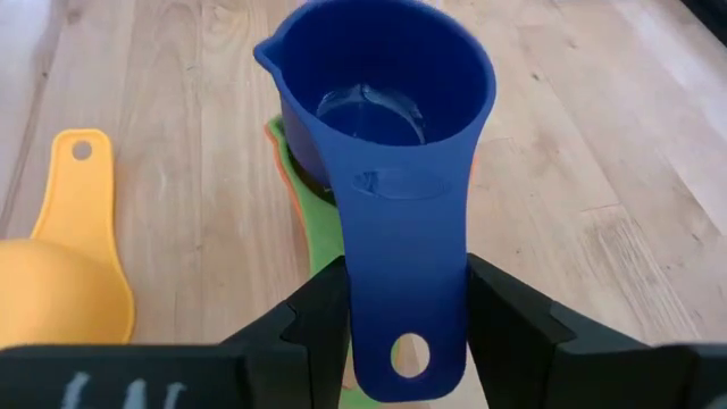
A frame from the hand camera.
Input: So how far away from us is the spot at <128, 105> in this picture? Measure in inches. A rough figure will do.
Output: 9
Input: How far is the spot at <518, 333> from where the picture was taken? Measure in inches. A rough figure will do.
Output: 3
Input: From this vantage point, how far off is the spot at <683, 259>? Measure in inches. A rough figure will do.
Output: 8
Input: Say whether the spot at <203, 96> is located less than 21 inches from the camera that shot this. Yes or no?
Output: yes
